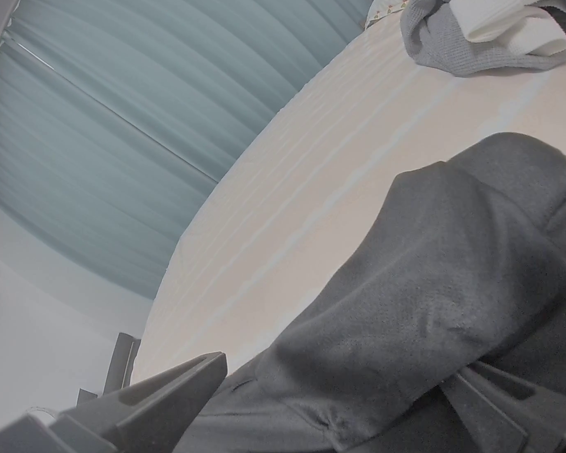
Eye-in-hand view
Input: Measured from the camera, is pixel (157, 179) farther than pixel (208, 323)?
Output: Yes.
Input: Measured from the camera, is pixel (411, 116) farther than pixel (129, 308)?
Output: No.
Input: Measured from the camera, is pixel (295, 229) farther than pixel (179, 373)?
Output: Yes.
